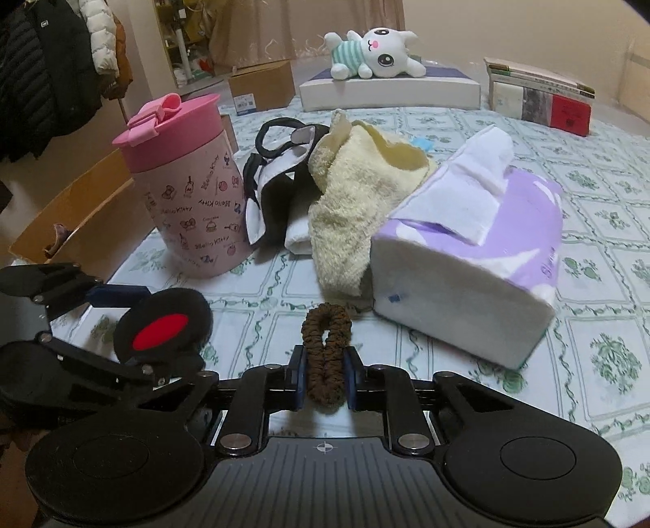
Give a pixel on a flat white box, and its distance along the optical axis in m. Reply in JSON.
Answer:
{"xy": [390, 94], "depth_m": 0.493}

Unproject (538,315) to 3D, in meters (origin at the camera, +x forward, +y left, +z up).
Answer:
(0.110, -0.096, -0.016)

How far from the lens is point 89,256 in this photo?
0.235 metres

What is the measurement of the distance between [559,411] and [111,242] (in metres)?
0.399

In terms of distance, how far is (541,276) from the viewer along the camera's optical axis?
111mm

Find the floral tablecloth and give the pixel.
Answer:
[475, 371]

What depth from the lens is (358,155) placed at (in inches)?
7.43

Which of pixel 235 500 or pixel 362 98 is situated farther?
pixel 362 98

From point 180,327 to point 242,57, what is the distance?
2.402 meters

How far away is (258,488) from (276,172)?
0.204m

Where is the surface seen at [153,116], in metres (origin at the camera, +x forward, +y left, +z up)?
(0.153, 0.110, 0.106)

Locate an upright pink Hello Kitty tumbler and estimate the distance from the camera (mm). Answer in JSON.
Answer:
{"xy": [191, 191], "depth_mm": 198}

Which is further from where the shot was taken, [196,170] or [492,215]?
[196,170]

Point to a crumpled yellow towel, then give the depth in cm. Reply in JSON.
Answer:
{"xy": [345, 211], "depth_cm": 17.0}

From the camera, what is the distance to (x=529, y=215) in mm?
135

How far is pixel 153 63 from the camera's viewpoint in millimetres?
1289

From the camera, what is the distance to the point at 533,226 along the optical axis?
0.425 feet

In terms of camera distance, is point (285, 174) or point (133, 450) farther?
point (285, 174)

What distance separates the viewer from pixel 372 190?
18.2cm

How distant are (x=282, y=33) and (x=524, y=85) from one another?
6.387 feet

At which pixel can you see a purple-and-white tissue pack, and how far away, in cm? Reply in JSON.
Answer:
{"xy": [475, 264], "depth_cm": 12.1}

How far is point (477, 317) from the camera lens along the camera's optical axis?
5.39 inches

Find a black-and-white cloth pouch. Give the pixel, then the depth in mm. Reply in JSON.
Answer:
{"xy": [280, 183], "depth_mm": 213}
